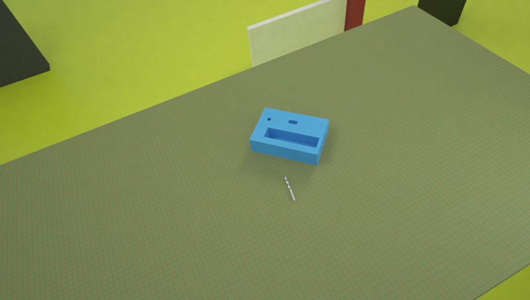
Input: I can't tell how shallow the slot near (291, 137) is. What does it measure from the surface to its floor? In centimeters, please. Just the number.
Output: 3
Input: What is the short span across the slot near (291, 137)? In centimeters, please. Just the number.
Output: 3
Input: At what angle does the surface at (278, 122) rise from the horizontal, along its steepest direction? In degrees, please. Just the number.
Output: 0
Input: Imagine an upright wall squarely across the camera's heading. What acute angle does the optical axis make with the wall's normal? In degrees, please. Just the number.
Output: 51
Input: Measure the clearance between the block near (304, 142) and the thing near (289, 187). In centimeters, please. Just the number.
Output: 4
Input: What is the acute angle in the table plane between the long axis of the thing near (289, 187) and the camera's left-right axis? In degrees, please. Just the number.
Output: 75
